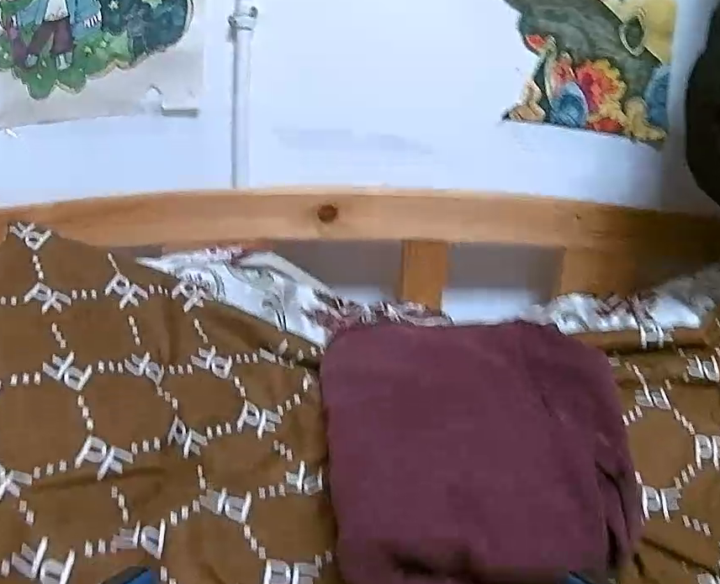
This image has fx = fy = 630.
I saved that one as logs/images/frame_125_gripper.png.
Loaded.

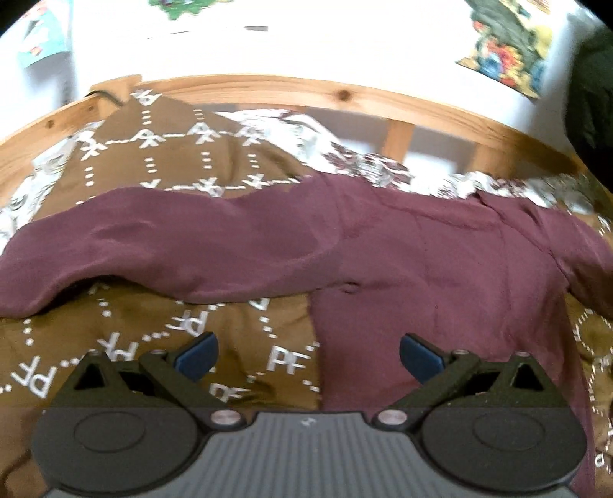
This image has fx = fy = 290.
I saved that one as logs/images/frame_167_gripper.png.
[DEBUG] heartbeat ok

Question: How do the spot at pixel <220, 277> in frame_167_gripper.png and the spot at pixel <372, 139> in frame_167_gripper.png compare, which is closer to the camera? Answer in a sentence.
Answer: That's the spot at pixel <220, 277> in frame_167_gripper.png.

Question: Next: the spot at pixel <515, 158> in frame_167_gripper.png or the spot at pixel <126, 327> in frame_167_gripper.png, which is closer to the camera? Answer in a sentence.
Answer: It's the spot at pixel <126, 327> in frame_167_gripper.png.

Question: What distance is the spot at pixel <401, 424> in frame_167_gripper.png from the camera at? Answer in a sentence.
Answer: Its depth is about 5.6 cm.

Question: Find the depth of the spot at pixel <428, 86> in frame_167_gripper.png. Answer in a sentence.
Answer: It's about 41.9 cm away.

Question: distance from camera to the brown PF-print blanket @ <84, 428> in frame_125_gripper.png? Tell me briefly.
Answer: Close to 37.2 cm.

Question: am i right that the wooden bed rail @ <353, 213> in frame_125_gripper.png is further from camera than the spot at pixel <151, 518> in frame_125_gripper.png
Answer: Yes

